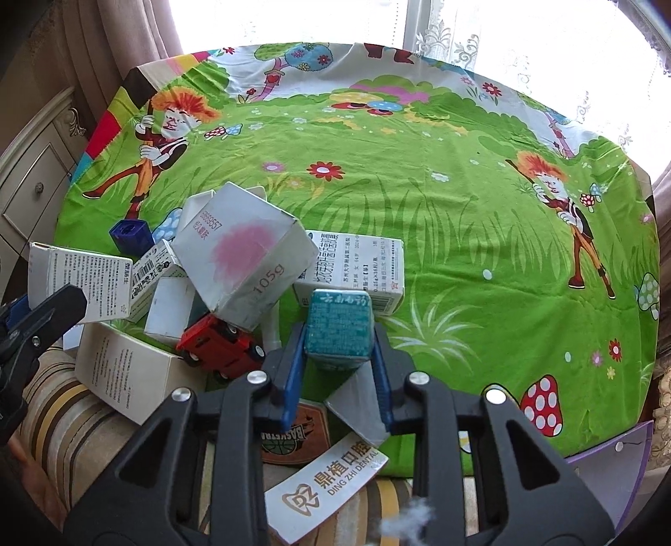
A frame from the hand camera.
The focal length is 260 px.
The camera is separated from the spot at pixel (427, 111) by 14.0 inches.
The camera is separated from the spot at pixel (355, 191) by 9.7 inches.
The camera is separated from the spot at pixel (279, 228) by 5.1 inches.
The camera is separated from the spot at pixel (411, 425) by 2.6 inches.
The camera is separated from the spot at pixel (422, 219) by 8.9 inches.
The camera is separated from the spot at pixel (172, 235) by 8.5 inches.
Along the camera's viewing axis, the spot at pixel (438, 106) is 14.3 inches out.
